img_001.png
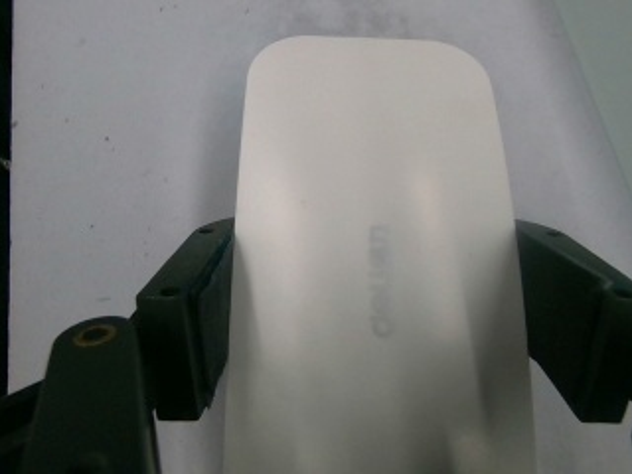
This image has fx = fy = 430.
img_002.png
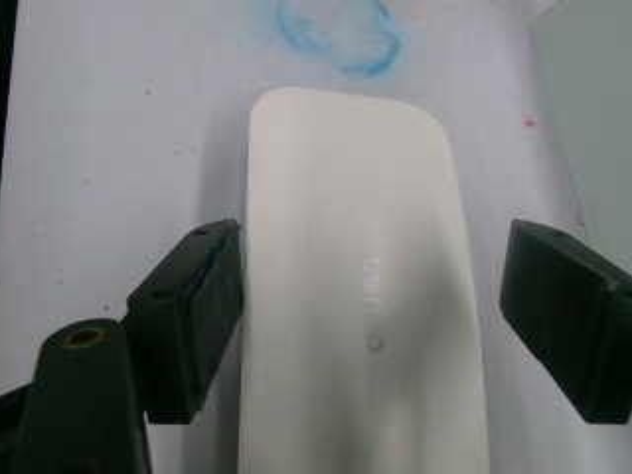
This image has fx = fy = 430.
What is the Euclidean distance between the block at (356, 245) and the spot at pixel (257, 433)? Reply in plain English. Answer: It's about 5 cm.
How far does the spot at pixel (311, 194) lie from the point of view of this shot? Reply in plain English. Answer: 12 cm or so.
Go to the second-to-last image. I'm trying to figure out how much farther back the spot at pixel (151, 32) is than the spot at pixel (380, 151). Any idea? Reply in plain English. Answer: Around 5 cm, I think.
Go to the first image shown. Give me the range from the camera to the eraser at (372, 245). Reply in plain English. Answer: 9 cm or so.
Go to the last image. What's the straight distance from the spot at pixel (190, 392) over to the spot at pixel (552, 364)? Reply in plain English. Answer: 7 cm or so.
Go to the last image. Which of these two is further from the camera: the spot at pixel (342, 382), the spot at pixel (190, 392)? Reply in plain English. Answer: The spot at pixel (342, 382) is the more distant one.
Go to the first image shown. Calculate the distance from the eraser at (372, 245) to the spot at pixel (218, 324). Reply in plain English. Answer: Somewhere around 3 cm.
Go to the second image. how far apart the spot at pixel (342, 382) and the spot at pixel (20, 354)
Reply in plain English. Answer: I'd say 8 cm.
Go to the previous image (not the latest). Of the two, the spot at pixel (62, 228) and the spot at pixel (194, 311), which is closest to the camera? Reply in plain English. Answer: The spot at pixel (194, 311) is nearer the lens.
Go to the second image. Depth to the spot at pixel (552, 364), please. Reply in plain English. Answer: About 8 cm.
